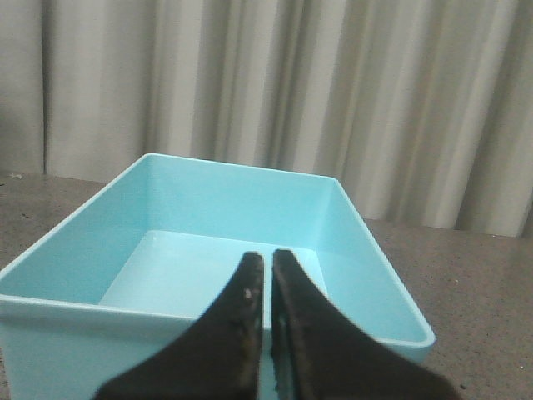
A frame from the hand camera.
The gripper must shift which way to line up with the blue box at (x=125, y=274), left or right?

Hmm, left.

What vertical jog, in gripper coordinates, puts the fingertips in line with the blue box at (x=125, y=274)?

Move the gripper 156 millimeters down.

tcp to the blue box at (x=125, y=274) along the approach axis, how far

Estimated 257 millimeters.

